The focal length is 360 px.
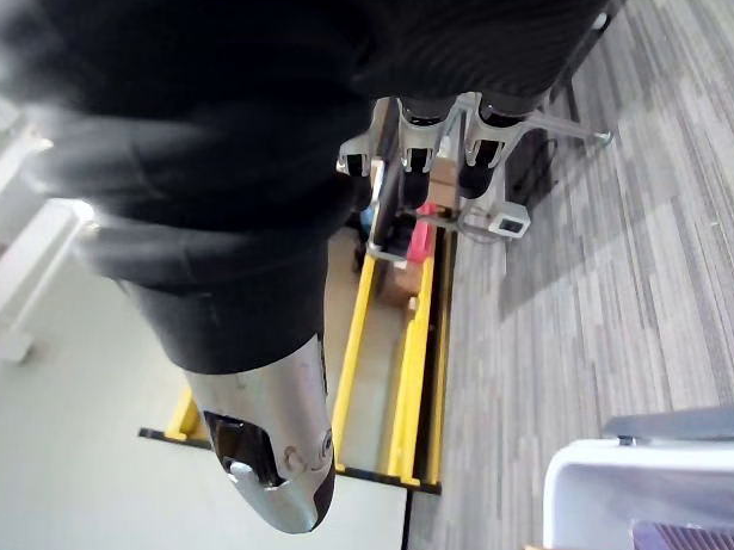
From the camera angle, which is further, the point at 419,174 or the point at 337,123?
the point at 419,174

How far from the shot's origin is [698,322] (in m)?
0.767

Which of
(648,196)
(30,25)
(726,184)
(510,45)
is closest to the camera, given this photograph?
(30,25)

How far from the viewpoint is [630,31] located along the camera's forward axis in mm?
1198

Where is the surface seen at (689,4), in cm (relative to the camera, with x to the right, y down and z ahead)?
(85.3, -71.7, 97.1)

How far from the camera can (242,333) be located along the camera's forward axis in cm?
7.8

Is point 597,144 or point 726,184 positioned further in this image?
point 597,144

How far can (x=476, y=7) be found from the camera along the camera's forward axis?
64mm

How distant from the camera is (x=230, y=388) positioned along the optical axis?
8.9 cm

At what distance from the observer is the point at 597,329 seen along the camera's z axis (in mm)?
1041

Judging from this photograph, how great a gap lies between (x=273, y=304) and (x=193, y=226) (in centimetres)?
2.3

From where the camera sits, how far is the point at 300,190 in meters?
0.063

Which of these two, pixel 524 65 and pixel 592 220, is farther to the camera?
pixel 592 220

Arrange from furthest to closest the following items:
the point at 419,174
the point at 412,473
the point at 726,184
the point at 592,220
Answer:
1. the point at 412,473
2. the point at 592,220
3. the point at 726,184
4. the point at 419,174

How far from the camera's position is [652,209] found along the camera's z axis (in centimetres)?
95.6

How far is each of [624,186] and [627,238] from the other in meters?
0.167

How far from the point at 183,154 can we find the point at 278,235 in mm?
19

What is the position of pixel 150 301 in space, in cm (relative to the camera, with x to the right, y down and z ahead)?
(-4.2, 0.5, 6.9)

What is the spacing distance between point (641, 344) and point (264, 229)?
3.562ft

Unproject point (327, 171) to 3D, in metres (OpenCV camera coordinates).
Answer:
(-0.007, -0.019, 0.067)

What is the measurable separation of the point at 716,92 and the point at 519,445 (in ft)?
3.698

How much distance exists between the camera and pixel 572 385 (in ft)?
3.547

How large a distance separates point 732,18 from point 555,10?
123.9 centimetres
